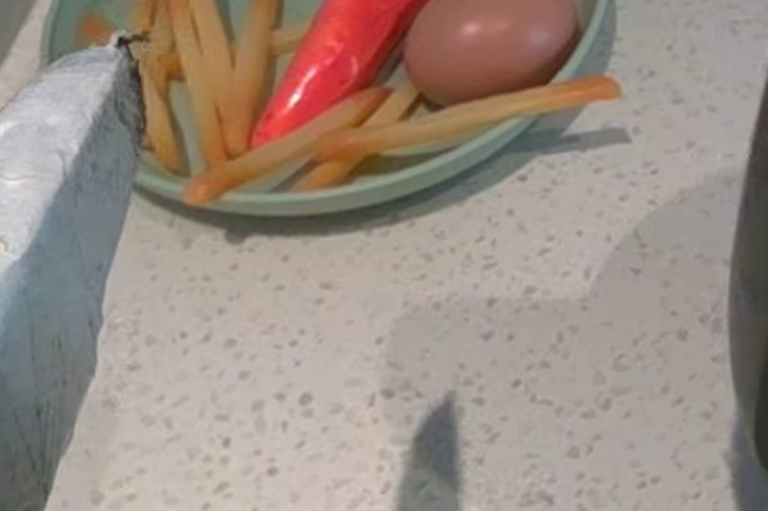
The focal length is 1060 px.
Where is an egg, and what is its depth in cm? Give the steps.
Pixel: (495, 27)
Endpoints: (402, 52), (575, 13)
Size in pixels = sqrt((575 - 402)**2 + (52 - 13)**2) = 177 px
Actual size ~ 5.7 cm
Depth = focal length * actual size / size in pixels = 1060 * 5.7 / 177 = 34.1 cm
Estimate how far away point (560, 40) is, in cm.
34.0
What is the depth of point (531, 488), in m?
0.27
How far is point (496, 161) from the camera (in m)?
0.35
